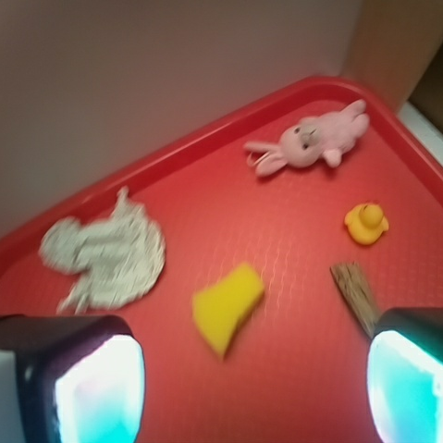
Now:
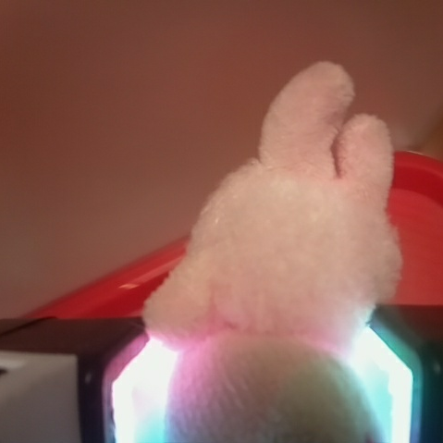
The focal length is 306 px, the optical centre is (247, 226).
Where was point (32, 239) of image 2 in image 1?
[130, 115]
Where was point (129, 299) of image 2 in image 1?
[175, 162]
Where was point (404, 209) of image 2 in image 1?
[336, 109]
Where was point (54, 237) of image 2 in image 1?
[140, 114]
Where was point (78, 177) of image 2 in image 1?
[156, 77]
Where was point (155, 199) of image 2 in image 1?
[189, 96]
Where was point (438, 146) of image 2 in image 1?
[354, 68]
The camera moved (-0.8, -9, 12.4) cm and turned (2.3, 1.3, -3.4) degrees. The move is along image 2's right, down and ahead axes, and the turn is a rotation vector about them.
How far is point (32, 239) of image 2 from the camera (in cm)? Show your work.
In image 1: (130, 115)
Lens distortion: too large to triangulate
Depth by eye ≈ 11.6 cm
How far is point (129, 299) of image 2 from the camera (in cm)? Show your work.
In image 1: (175, 162)
Lens distortion: small
Corrected for the turn = (175, 162) rotated by (-2.3, -1.3, 3.4) degrees = (172, 170)
Disparity in y = 170 − 299 = -129 px
Pixels from centre = 170 − 226 = -56 px
Depth = (focal length × move down − pixels from centre × move ahead) ÷ disparity = (306 × (-9) − (-56) × 12.4) ÷ (-129) = (-2754 − (-694.4)) ÷ (-129) = -2059.6 ÷ (-129) = 16.0 cm
